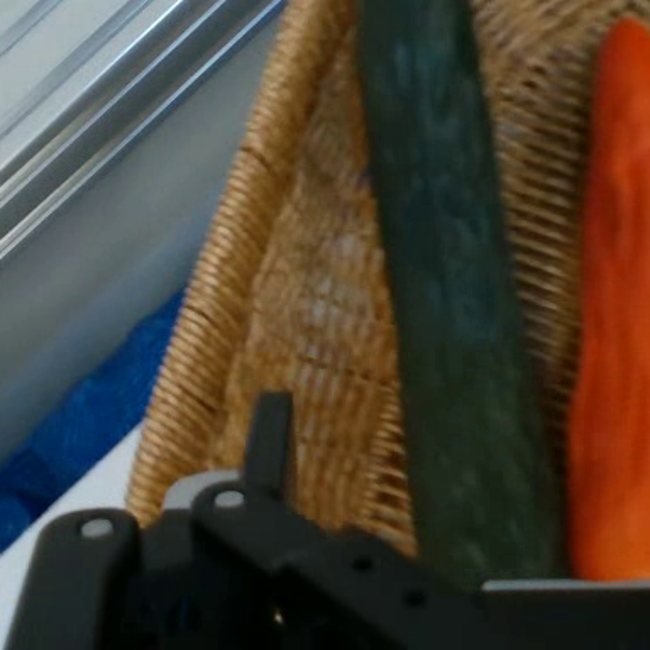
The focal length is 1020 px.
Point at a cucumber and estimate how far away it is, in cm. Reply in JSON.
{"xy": [483, 479], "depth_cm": 25.4}
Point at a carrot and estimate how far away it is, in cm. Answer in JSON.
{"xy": [649, 493], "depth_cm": 25.7}
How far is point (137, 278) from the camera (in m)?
0.58
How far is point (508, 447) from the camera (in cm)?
25.4
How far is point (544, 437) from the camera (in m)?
0.26
